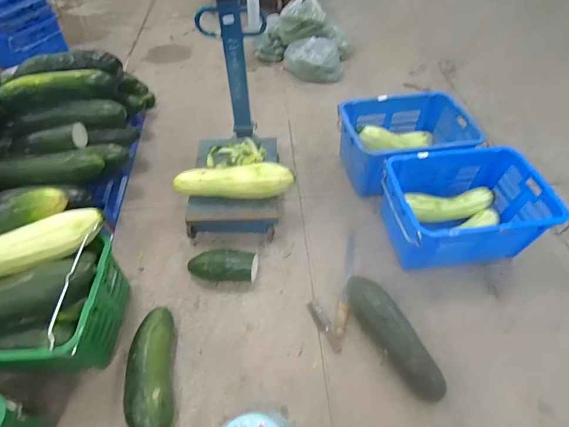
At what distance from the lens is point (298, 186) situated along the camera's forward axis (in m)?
1.97

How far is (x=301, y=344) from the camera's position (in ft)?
4.74

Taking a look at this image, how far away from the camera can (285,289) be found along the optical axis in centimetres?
159.6

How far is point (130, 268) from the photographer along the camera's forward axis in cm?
168.6

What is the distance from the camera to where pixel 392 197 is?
1.54 m

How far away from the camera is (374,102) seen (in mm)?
1915

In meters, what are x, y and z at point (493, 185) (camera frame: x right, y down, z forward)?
(1.015, -0.136, 1.671)

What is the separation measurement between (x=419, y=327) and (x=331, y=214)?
0.67 metres

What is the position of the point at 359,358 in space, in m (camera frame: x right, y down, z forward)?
(0.301, 0.582, 1.383)

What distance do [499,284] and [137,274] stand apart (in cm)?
166.4

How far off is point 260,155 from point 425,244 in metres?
0.97

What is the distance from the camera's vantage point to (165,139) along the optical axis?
2.25m

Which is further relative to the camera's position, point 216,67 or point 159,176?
point 216,67

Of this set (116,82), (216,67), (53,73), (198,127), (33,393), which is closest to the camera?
(33,393)

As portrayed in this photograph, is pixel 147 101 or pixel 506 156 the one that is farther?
pixel 147 101

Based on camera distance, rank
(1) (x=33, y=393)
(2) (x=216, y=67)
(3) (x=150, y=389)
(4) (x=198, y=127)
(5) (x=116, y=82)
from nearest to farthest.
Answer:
1. (3) (x=150, y=389)
2. (1) (x=33, y=393)
3. (5) (x=116, y=82)
4. (4) (x=198, y=127)
5. (2) (x=216, y=67)

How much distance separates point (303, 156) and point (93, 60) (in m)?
1.33

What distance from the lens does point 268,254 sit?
1.71 m

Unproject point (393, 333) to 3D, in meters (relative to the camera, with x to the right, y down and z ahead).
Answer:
(0.426, 0.467, 1.345)

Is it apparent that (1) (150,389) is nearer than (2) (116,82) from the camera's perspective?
Yes

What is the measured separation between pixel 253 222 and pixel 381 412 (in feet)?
3.18

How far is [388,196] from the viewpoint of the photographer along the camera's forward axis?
1.56 metres

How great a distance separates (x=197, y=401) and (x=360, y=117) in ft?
5.30
